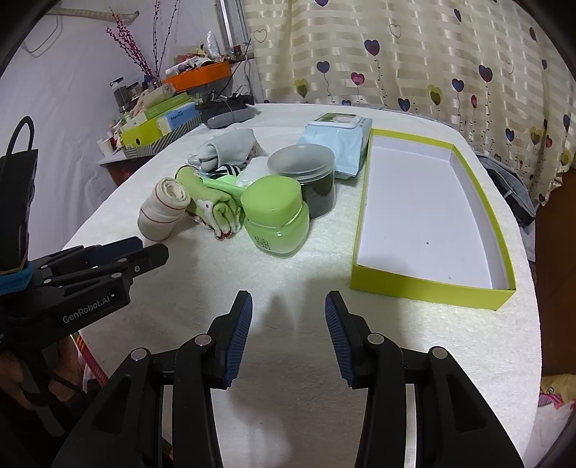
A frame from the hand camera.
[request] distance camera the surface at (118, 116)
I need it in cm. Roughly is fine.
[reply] About 76 cm from the camera.
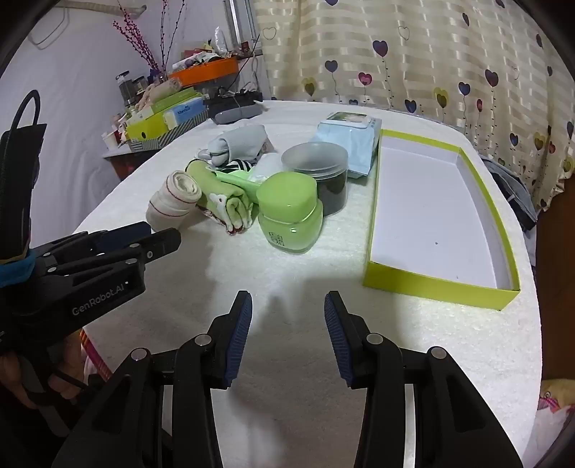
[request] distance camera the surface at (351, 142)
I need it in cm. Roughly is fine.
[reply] About 24 cm from the camera.
